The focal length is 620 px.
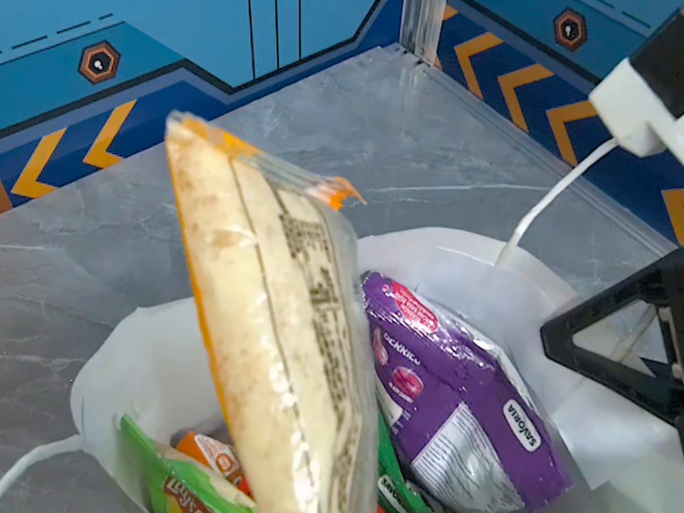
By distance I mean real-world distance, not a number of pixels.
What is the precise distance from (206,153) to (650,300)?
0.209m

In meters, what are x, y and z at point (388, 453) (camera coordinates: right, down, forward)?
(0.023, 0.097, 0.333)

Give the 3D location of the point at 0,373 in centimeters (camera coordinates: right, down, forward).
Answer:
(-30.3, 9.6, 53.3)

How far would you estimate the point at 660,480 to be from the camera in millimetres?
270

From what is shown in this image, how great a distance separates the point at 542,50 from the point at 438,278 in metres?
0.544

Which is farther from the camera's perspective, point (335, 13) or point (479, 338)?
point (335, 13)

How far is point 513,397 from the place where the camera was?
0.310m

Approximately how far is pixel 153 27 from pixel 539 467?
0.564 m

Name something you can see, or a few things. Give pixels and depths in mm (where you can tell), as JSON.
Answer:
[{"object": "shiny purple packet", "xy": [465, 414], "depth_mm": 327}, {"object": "tan packet", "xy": [284, 336]}]

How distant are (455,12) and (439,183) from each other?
0.924 feet

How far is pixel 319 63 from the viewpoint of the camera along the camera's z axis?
83.5cm

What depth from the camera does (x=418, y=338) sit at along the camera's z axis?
32.0cm

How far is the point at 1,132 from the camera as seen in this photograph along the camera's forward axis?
0.610 m

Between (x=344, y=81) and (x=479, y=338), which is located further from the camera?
(x=344, y=81)

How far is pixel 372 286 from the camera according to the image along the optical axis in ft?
1.046

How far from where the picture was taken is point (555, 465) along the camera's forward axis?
0.288 metres

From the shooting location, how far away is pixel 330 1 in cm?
78.6
